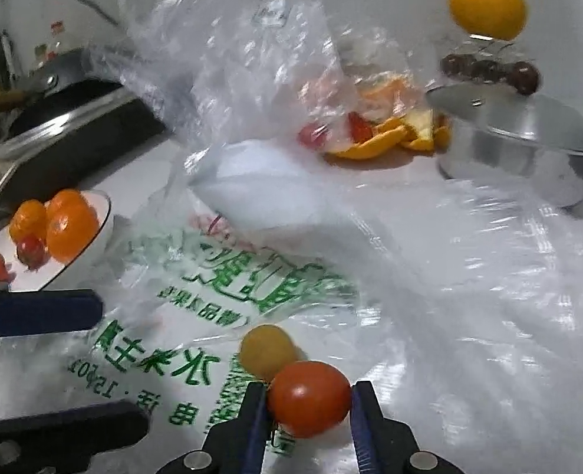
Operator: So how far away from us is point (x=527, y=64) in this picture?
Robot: around 8.8 in
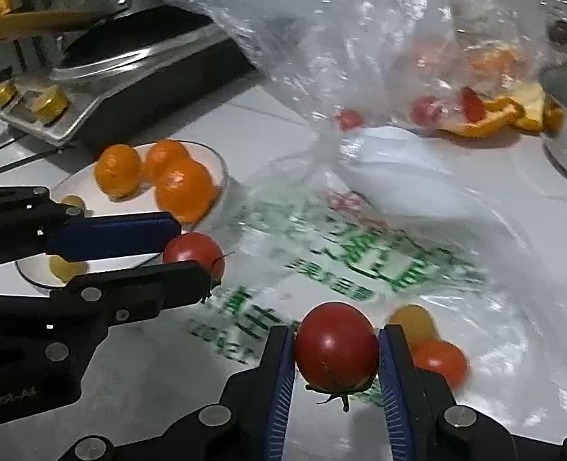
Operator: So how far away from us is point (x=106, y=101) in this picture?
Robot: around 14.4 in
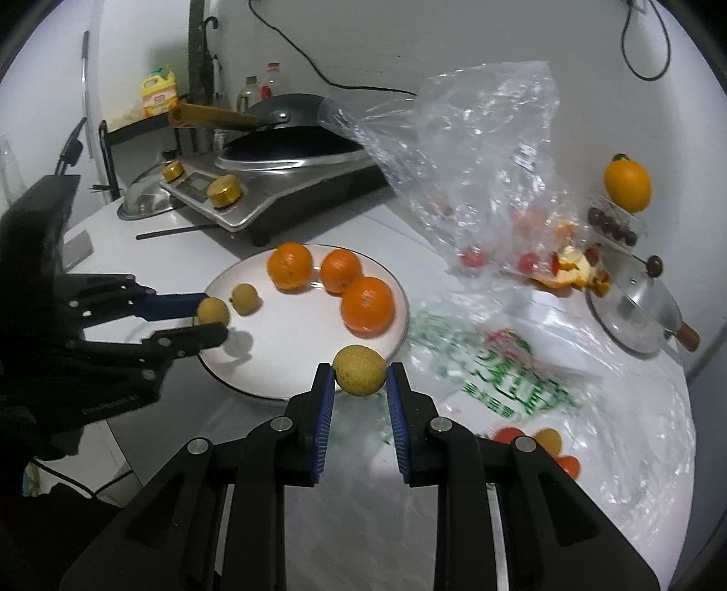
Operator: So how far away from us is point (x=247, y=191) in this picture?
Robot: around 11.3 in
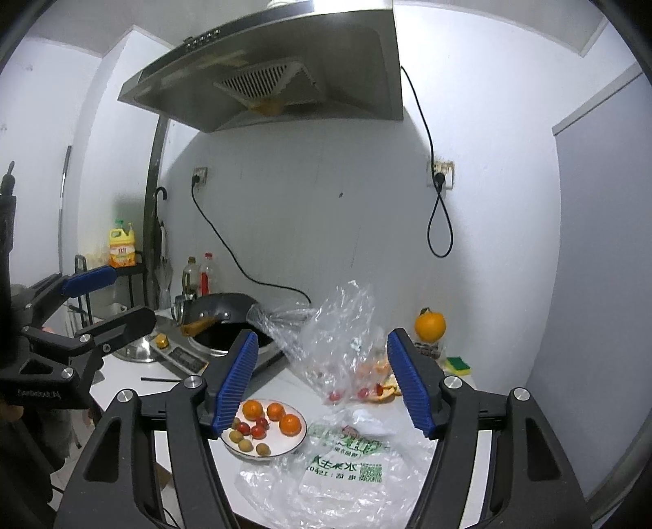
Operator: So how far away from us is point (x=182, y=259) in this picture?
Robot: around 43.0 in
